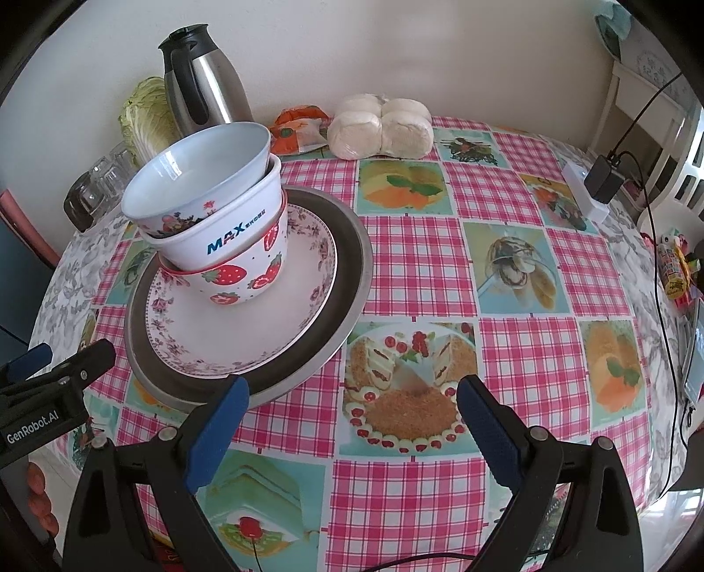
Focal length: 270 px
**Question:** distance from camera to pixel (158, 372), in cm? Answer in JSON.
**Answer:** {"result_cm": 15.7}

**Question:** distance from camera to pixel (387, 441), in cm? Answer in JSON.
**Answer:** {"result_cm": 18.6}

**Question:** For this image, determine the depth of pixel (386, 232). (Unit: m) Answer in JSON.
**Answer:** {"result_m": 0.280}

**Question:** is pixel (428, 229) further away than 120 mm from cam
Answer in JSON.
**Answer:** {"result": true}

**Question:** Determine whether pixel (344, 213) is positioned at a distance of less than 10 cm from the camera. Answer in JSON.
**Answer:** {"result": false}

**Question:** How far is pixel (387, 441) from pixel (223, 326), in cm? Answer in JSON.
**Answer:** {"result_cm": 16.1}

